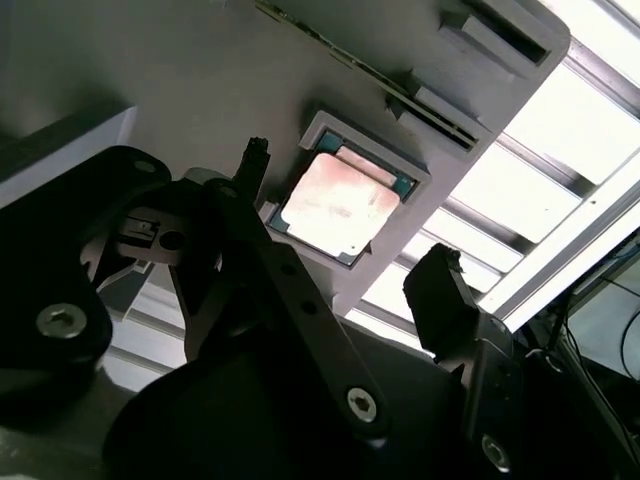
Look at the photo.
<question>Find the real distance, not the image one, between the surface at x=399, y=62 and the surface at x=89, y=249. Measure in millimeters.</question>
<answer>133</answer>
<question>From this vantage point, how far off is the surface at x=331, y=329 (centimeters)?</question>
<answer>7.5</answer>
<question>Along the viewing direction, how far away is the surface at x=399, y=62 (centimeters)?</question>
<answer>15.8</answer>
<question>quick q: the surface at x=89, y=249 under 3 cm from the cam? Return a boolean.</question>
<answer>false</answer>
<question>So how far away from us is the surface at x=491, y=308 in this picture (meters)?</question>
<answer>0.235</answer>
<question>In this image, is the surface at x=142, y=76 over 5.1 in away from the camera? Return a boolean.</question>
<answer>true</answer>
